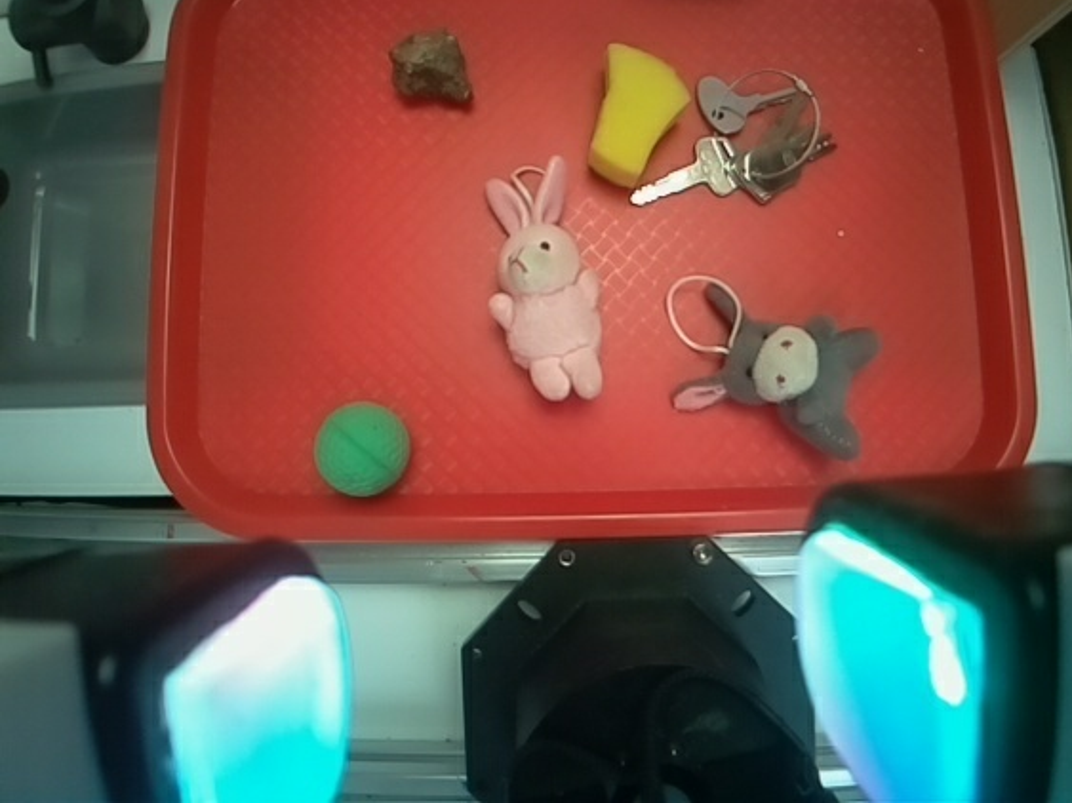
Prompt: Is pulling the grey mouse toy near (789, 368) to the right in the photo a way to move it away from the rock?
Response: yes

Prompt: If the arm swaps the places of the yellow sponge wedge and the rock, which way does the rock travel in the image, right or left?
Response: right

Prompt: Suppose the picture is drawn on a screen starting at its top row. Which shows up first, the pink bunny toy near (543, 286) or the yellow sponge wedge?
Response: the yellow sponge wedge

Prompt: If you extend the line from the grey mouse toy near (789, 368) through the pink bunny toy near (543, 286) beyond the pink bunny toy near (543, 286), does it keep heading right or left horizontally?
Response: left

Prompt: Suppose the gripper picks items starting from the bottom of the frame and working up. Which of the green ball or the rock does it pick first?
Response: the green ball

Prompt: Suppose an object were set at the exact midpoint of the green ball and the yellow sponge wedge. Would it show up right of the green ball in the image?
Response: yes

